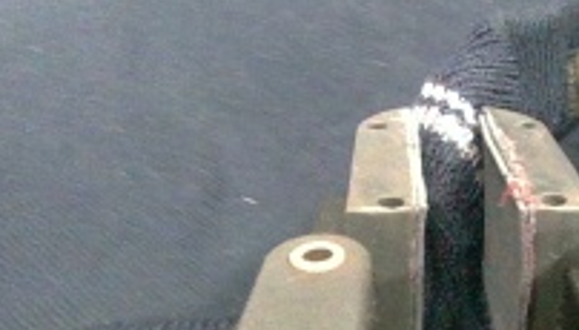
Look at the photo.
Query: Of pixel (x=333, y=24) and pixel (x=296, y=162), which is a longer way from the camera?
Result: Pixel (x=333, y=24).
Query: Depth estimate for pixel (x=32, y=121), please. Answer in cm.
Result: Around 19.3 cm.
Query: Let me know the depth of pixel (x=182, y=231). Answer in cm.
Result: Around 17.1 cm.
Query: How far is pixel (x=196, y=205) away from pixel (x=64, y=110)? Answer in cm.
Result: Around 5.1 cm.
Query: Range to pixel (x=213, y=139)? Answer in cm.
Result: Around 19.3 cm.
Query: How far into the scene is pixel (x=196, y=205), counting from the camera? Answer in cm.
Result: Around 17.7 cm.
Query: distance from camera to pixel (x=64, y=110)? Answer in cm.
Result: Around 19.6 cm.
